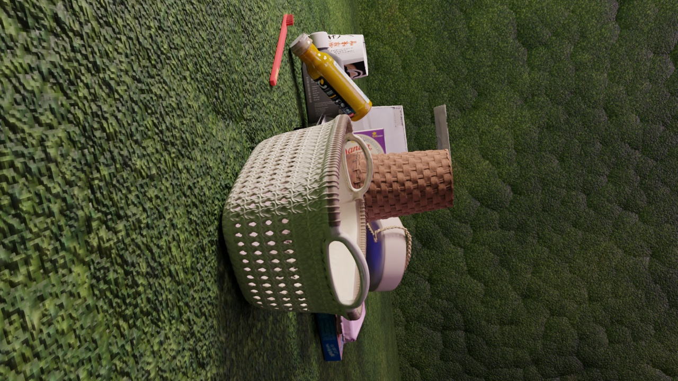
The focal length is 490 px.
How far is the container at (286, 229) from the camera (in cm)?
56.3
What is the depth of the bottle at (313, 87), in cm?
97.7
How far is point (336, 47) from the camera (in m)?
0.989
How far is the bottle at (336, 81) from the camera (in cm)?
90.4
